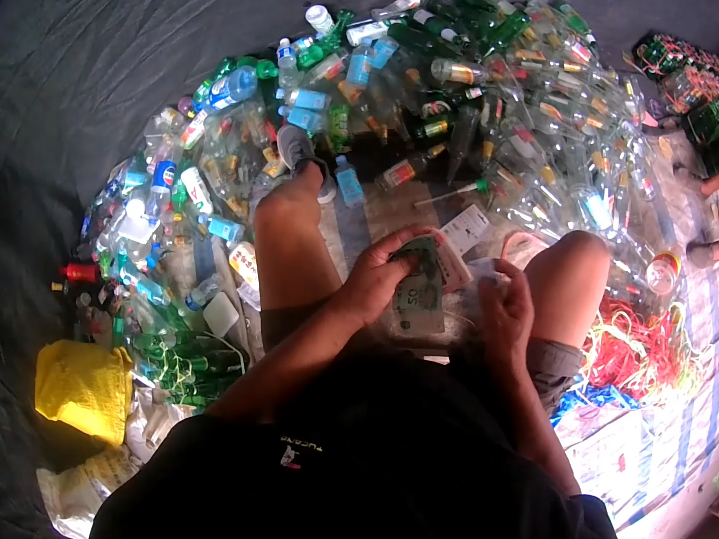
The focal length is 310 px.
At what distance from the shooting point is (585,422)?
703mm

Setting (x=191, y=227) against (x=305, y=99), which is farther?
(x=191, y=227)

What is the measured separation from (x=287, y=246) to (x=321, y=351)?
16.2 cm

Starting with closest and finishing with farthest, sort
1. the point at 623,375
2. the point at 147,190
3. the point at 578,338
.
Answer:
1. the point at 578,338
2. the point at 623,375
3. the point at 147,190

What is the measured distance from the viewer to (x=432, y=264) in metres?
0.39

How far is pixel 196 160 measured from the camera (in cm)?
95.9

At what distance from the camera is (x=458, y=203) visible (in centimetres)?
90.1

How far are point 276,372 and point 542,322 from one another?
36.7 centimetres

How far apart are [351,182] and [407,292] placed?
1.869ft

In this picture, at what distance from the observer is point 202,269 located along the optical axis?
96.4 cm

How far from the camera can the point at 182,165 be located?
0.95 m

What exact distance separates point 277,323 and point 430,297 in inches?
9.32

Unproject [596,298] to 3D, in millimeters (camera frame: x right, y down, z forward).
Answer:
(345, 44, 351)

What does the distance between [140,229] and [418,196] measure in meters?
0.95

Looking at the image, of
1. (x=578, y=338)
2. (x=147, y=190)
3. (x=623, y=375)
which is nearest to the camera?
(x=578, y=338)

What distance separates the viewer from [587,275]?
34.8 centimetres

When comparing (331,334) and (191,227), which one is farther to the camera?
(191,227)

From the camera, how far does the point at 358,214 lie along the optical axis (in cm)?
93.0

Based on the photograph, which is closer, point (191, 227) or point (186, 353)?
point (186, 353)

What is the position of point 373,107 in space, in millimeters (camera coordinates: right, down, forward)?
(39, -532, 909)

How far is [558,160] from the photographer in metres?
0.76

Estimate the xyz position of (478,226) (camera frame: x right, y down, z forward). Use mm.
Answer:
(350, -128, 860)

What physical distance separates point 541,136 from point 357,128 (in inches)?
24.31
